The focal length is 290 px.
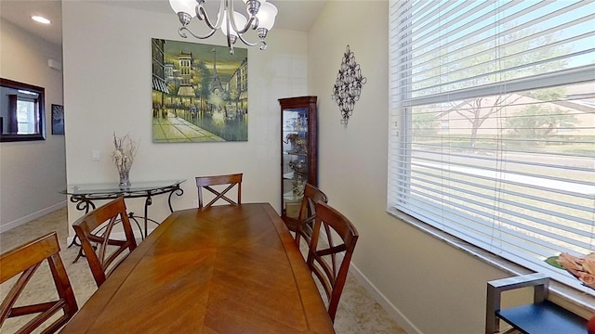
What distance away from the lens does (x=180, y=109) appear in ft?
11.8

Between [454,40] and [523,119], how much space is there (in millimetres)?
587

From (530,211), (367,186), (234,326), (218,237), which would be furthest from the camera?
(367,186)

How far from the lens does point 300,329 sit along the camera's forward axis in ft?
2.80

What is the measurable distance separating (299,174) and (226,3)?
2.33m

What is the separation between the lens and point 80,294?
2.36m

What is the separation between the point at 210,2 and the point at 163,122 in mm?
1487

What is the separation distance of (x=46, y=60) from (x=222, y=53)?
3069 mm

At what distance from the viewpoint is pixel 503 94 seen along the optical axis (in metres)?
1.25

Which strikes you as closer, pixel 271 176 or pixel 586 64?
pixel 586 64

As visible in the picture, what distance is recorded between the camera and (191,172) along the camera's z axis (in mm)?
3730

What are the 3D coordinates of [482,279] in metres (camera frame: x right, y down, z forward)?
(0.85, 0.52, 1.33)

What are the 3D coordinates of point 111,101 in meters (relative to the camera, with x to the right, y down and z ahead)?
(-2.18, -0.77, 3.40)

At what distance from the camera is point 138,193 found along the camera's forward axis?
3.12 metres

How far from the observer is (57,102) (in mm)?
4824

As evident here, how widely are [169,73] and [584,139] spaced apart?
3.75 m

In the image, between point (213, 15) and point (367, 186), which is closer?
point (367, 186)

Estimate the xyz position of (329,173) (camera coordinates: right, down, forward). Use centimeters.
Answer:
(37, 8, 332)

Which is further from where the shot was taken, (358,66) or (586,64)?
(358,66)

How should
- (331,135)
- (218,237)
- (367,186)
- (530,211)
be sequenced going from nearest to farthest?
(530,211)
(218,237)
(367,186)
(331,135)

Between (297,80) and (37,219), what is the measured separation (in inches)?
175

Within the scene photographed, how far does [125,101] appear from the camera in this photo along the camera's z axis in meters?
3.44

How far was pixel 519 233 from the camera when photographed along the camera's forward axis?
3.99 ft
